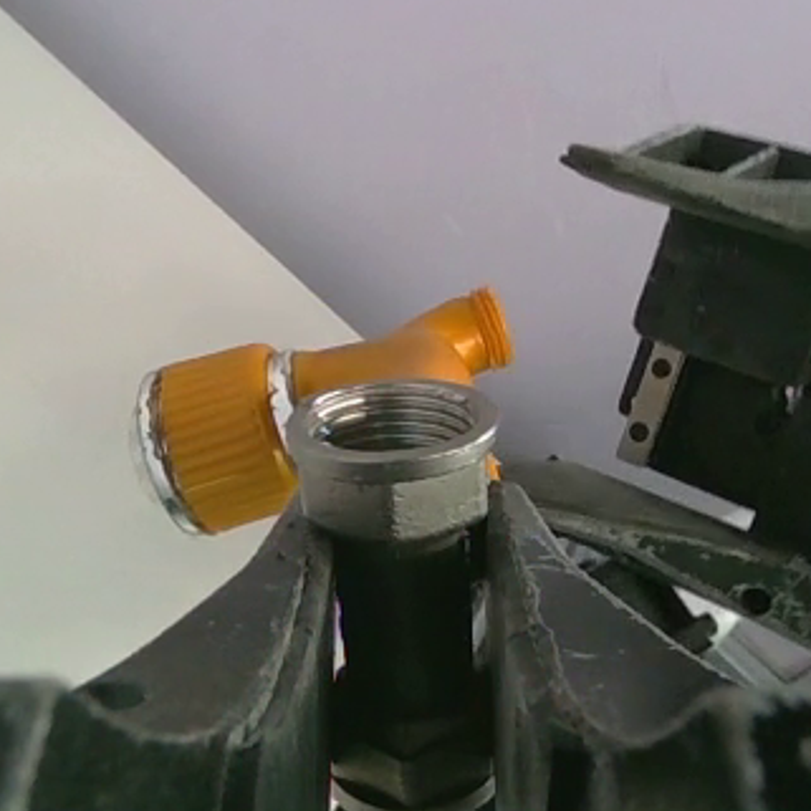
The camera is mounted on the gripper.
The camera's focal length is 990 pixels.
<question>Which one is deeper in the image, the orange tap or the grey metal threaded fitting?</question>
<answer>The orange tap</answer>
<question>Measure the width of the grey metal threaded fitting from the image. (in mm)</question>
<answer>About 24 mm</answer>
